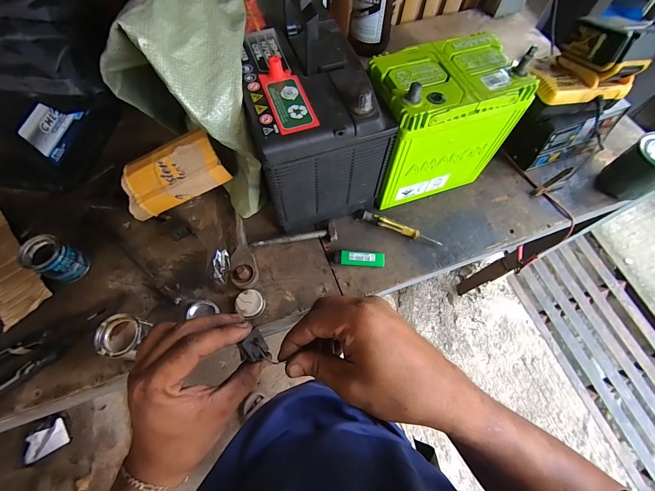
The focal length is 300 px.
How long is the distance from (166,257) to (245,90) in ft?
0.958

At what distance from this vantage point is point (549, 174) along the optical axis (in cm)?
57.4

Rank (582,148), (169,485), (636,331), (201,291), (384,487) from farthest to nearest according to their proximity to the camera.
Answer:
(636,331)
(582,148)
(201,291)
(384,487)
(169,485)

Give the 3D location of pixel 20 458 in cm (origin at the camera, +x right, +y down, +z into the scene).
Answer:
(-121.0, 84.2, 118.1)

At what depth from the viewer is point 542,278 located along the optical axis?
1.368 metres

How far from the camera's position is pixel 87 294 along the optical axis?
463 millimetres

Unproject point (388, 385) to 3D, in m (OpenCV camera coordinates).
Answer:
(0.042, 0.095, 0.204)

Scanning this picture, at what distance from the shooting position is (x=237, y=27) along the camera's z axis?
365 millimetres

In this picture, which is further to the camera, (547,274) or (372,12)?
(547,274)

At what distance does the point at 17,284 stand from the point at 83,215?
5.48 inches

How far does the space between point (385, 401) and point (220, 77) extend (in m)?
0.371

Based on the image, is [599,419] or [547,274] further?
[547,274]

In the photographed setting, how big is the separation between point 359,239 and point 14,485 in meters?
1.682

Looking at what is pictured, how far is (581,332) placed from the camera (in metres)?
1.292

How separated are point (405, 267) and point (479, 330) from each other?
3.303ft

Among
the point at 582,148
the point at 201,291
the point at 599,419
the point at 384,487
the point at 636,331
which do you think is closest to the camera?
the point at 384,487

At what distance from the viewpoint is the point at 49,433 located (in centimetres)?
118.6

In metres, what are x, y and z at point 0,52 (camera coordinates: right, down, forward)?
(-0.427, -0.252, 0.391)

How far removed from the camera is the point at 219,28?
342 mm

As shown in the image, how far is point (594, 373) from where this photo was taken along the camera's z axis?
1230 mm

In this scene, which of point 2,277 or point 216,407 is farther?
point 2,277

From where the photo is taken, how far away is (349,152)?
14.73 inches

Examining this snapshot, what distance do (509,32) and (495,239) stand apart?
1.971 feet
